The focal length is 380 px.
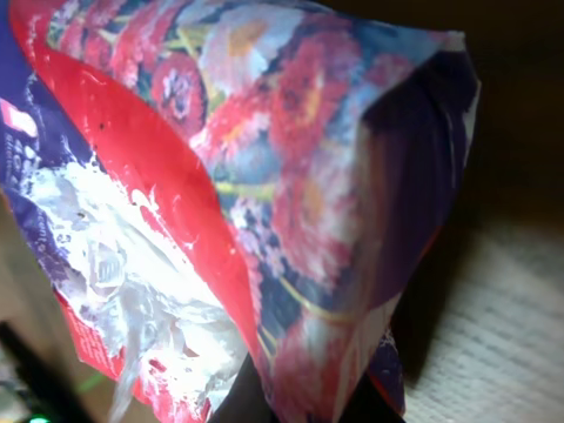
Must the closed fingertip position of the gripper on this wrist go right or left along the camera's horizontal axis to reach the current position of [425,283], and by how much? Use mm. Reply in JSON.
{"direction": "right", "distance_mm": 39}

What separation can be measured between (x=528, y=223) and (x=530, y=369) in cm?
4.1

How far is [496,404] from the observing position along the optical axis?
0.353ft

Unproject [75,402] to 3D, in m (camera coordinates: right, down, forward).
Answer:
(-0.248, 0.230, 0.462)

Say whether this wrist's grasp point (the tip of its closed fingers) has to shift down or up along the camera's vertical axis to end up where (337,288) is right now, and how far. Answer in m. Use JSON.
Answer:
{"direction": "up", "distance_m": 0.023}

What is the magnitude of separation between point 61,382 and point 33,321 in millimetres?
88

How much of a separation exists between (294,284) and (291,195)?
0.015 m

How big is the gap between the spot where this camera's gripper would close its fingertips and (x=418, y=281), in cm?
4.3

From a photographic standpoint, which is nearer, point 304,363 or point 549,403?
point 304,363

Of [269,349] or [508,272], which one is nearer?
[269,349]

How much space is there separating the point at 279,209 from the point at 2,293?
23.32 inches

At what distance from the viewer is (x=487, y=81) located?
8.2cm

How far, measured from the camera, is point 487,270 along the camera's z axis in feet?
0.314

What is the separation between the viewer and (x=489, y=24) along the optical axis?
7.8 cm

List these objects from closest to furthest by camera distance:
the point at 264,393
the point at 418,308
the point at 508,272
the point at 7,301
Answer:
1. the point at 264,393
2. the point at 508,272
3. the point at 418,308
4. the point at 7,301

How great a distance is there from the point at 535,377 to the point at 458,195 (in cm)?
5.2

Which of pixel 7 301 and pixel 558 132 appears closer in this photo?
pixel 558 132

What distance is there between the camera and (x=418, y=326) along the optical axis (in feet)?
0.378

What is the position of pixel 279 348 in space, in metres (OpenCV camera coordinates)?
(0.000, 0.024, 0.066)

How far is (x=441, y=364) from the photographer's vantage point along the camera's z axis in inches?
4.52

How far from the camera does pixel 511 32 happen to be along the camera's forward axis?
7.7cm

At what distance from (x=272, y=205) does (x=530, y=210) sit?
0.062 meters

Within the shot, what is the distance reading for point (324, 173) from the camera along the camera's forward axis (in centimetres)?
5.7

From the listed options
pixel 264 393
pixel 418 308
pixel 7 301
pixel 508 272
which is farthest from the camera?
pixel 7 301

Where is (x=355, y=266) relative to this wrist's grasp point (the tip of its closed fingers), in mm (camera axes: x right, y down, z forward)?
(9, -26, -37)

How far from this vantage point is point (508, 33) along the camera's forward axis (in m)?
0.077

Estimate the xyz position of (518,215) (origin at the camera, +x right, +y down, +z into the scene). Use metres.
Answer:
(0.055, 0.001, 0.087)
